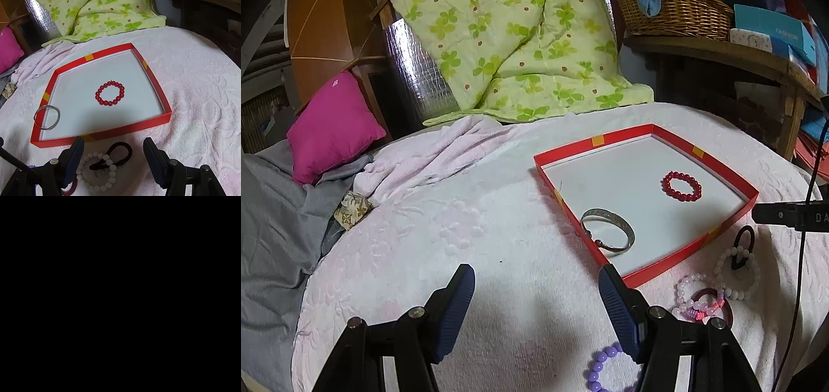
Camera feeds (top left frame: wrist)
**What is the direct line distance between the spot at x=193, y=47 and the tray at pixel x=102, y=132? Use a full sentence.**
Taking depth into account, the spot at x=193, y=47 and the tray at pixel x=102, y=132 are 39.1 centimeters apart.

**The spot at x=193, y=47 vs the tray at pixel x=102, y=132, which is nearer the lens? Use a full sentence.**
For the spot at x=193, y=47 versus the tray at pixel x=102, y=132, closer to the camera is the tray at pixel x=102, y=132.

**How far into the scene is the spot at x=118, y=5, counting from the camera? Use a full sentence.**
By my estimate, the spot at x=118, y=5 is 59.8 centimeters from the camera.

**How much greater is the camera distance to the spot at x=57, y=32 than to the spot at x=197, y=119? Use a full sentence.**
The extra depth of the spot at x=57, y=32 over the spot at x=197, y=119 is 64.3 centimeters.

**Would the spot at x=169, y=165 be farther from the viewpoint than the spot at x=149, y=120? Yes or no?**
No

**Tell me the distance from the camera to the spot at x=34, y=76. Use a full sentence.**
The estimated depth of the spot at x=34, y=76 from the camera is 51.6 centimeters.

